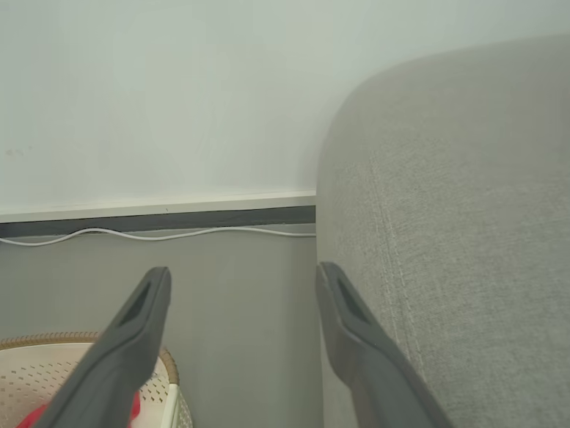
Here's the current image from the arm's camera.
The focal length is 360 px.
Measured from the camera, the surface at column 564, row 266 is 156mm away.
As the crow flies, the surface at column 298, row 344 to the surface at column 454, row 128 is 382mm.
In the real scene, the surface at column 531, row 338 and the surface at column 564, row 266 are separated by 36mm, point to point.
In the depth comparison of the surface at column 454, row 128 and the surface at column 298, row 344, the closer one is the surface at column 454, row 128.
